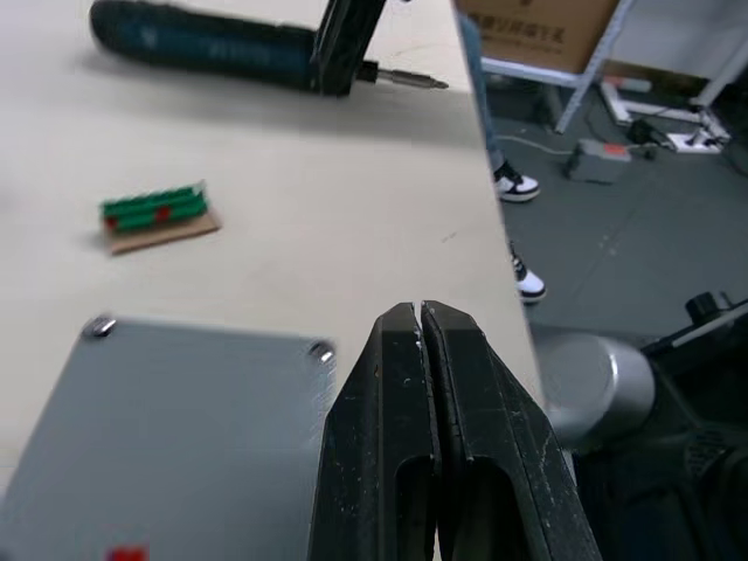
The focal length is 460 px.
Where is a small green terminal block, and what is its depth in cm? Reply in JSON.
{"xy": [161, 207], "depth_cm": 21.9}
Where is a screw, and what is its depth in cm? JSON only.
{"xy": [97, 327], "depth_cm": 13.8}
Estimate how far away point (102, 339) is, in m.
0.134
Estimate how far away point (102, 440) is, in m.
0.120
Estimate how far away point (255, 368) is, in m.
0.137
